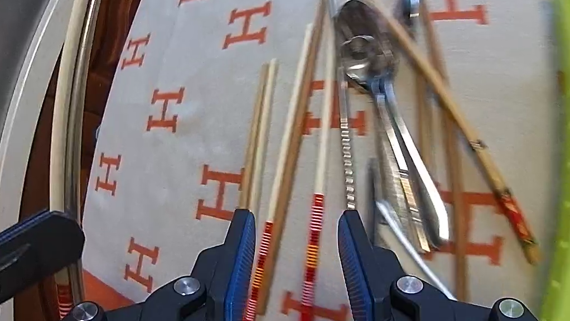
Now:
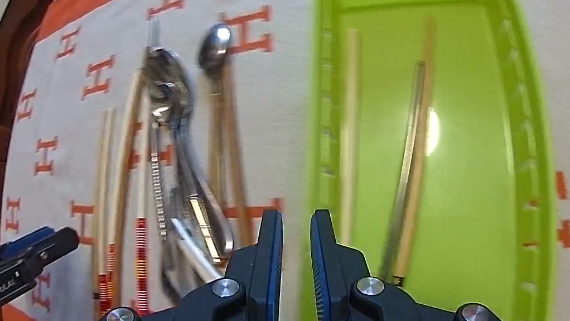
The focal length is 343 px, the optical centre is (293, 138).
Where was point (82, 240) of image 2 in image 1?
[217, 214]
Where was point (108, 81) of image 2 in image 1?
[263, 30]
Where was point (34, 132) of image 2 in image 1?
[148, 81]
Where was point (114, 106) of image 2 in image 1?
[276, 59]
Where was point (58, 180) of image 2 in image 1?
[184, 138]
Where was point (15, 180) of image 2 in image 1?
[116, 134]
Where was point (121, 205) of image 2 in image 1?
[288, 176]
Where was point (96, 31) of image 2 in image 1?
out of view
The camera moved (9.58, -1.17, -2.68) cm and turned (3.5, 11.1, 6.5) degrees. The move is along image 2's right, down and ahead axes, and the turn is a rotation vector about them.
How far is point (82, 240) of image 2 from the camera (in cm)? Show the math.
Same point in image 1: (217, 214)
Lens distortion: too large to triangulate
Depth ≈ 26.0 cm
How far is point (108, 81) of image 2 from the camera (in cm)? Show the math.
Same point in image 1: (263, 30)
Lens distortion: too large to triangulate
Depth ≈ 30.1 cm
